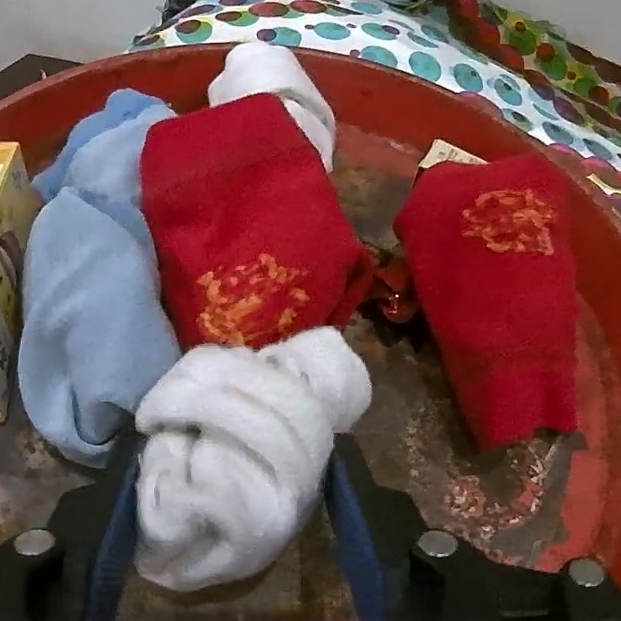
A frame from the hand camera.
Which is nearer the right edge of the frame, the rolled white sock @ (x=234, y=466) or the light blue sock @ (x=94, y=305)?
the rolled white sock
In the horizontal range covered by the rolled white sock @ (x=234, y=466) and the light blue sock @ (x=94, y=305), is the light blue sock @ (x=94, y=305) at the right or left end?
left
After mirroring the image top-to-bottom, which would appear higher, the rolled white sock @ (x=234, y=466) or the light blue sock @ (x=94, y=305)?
the rolled white sock
